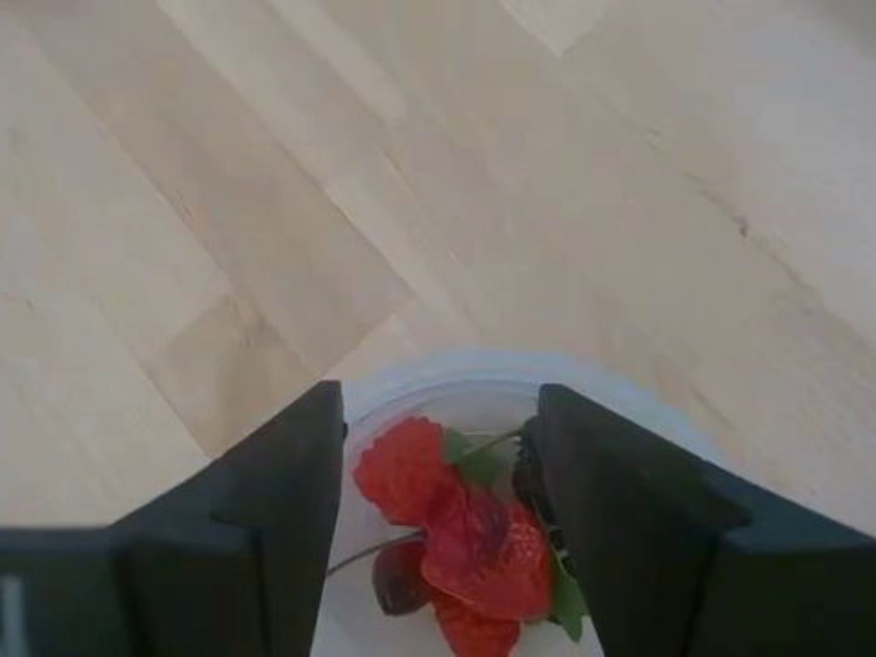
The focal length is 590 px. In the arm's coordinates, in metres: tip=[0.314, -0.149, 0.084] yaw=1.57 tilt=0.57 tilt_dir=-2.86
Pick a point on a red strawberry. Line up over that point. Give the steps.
Red strawberry: pixel (406, 475)
Where the gripper would land: (462, 430)
Gap right in the image ≈ -0.015 m
Gap up in the image ≈ -0.012 m
Image right, in the arm's axes = (cos(yaw), sin(yaw)) = (cos(1.57), sin(1.57)) = (0.001, 1.000)
Image up, in the arm's axes = (-sin(yaw), cos(yaw)) = (-1.000, 0.001)
Move = gap right × image right + gap up × image up = -0.015 × (0.001, 1.000) + (-0.012) × (-1.000, 0.001) = (0.012, -0.015) m
Target = tip + move = (0.314, -0.149) + (0.012, -0.015) = (0.326, -0.164) m
Distance to move = √(0.012² + (-0.015)²) = 0.019 m
Lined up already (within 0.02 m)? 0.019 < 0.02, so yes
